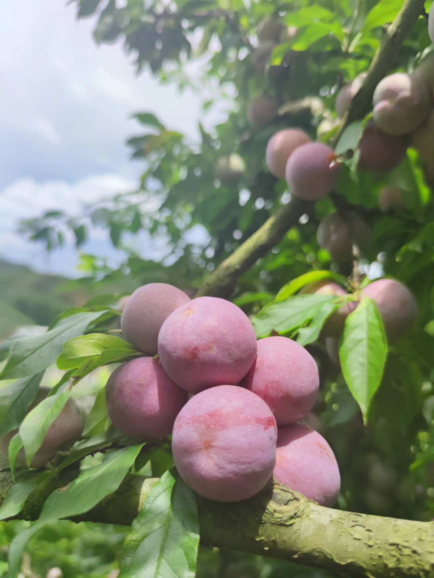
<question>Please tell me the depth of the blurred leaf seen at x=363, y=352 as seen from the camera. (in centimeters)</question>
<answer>30.2 centimeters</answer>
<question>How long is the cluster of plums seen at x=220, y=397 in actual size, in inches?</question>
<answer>5.4 inches</answer>
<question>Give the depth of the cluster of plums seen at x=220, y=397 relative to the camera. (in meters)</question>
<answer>0.257 meters</answer>
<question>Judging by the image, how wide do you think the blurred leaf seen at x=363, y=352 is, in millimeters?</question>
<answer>26 millimeters</answer>
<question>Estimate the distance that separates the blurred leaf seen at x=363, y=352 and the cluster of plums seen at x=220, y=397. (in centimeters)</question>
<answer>9.0 centimeters</answer>
